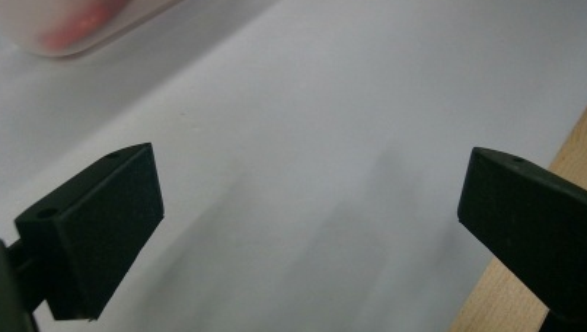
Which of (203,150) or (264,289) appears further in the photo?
(203,150)

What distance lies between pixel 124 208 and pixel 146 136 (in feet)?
0.22

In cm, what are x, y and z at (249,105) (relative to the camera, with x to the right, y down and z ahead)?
(-2.0, -2.8, 14.4)

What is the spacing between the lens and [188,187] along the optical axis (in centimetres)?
12.5

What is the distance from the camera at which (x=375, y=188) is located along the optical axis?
5.08 inches

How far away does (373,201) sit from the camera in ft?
0.41

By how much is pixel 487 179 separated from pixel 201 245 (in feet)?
0.31

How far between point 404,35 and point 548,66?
7.4 centimetres

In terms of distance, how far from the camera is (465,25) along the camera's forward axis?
0.17 m

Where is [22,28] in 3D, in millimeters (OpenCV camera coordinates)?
(-114, -58, 130)

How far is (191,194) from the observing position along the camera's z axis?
0.408 feet

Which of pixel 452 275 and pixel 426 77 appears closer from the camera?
pixel 452 275

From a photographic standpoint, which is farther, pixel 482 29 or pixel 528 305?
pixel 482 29

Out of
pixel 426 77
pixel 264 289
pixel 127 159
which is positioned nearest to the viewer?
pixel 127 159

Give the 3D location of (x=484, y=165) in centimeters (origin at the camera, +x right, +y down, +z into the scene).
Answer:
(4.9, 0.0, 8.2)

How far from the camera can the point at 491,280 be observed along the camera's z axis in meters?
0.12

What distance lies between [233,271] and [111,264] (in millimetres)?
49

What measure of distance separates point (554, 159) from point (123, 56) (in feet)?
0.67

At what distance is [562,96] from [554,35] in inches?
1.67

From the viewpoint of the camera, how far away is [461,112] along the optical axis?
0.483 feet

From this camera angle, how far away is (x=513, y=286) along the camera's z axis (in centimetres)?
11.5

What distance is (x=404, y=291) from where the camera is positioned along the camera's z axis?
113 mm

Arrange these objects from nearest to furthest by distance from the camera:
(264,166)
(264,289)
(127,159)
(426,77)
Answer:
1. (127,159)
2. (264,289)
3. (264,166)
4. (426,77)
